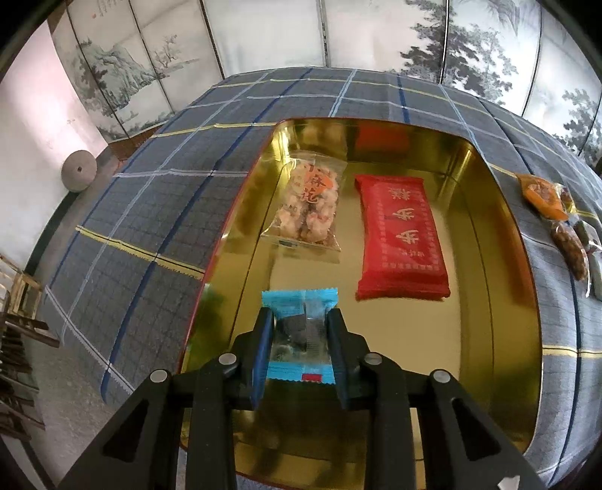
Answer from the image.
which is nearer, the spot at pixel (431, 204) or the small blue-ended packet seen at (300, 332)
the small blue-ended packet seen at (300, 332)
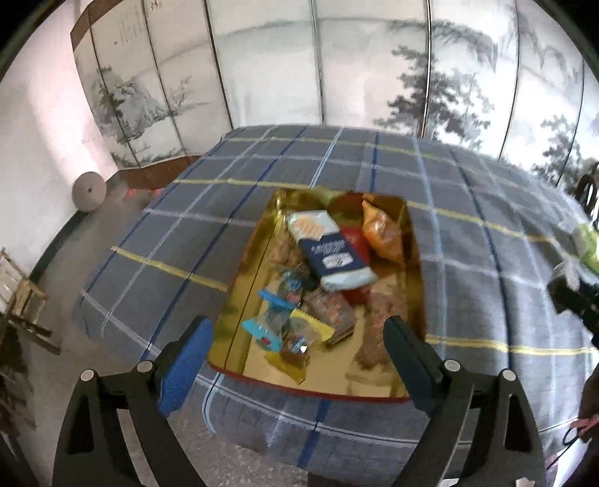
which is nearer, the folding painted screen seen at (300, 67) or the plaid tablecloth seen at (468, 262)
the plaid tablecloth
